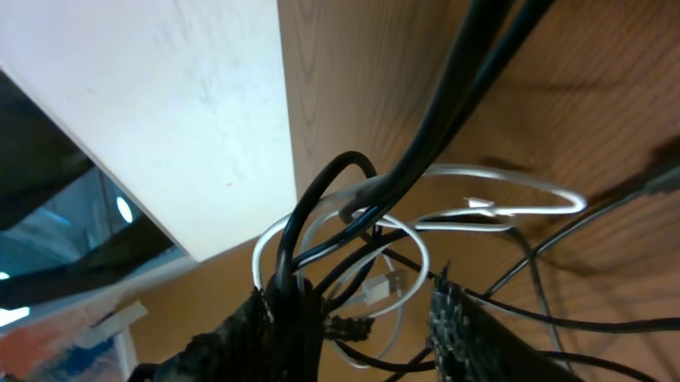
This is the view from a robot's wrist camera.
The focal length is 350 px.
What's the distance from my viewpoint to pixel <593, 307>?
20.5 centimeters.

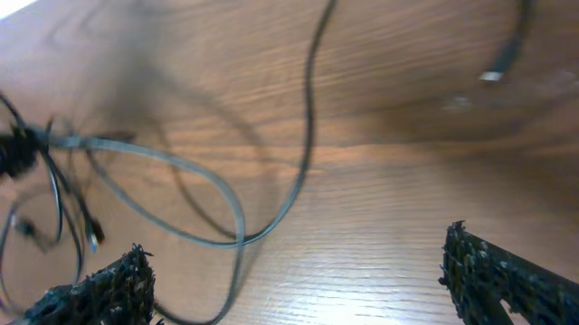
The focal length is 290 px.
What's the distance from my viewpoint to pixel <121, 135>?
35.3 centimeters.

